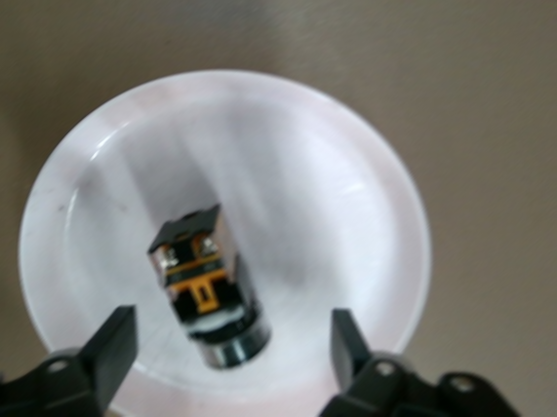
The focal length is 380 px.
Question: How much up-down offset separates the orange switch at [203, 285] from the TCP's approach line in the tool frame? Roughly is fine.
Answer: 2 centimeters up

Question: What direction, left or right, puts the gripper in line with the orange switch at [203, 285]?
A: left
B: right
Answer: A

